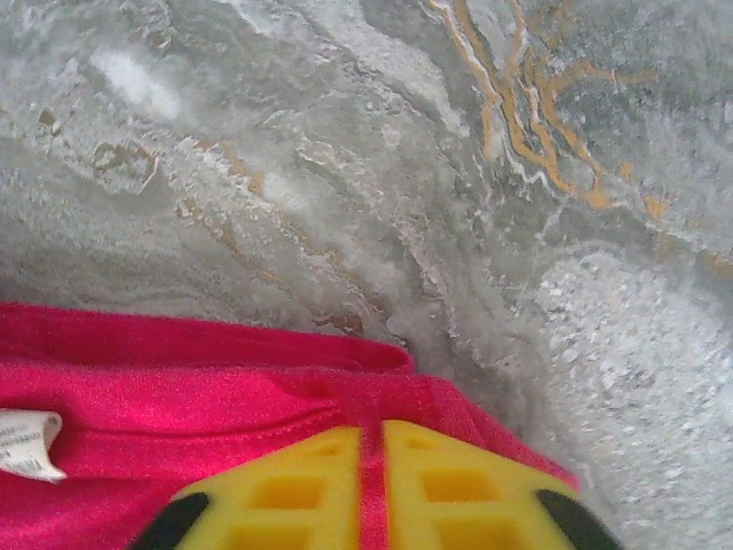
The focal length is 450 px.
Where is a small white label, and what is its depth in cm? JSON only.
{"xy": [29, 432], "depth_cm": 10.7}
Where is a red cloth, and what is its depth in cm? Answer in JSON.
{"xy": [166, 403], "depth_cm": 10.9}
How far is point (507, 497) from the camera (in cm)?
6.2
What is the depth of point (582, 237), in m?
0.124
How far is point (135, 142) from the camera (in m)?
0.139
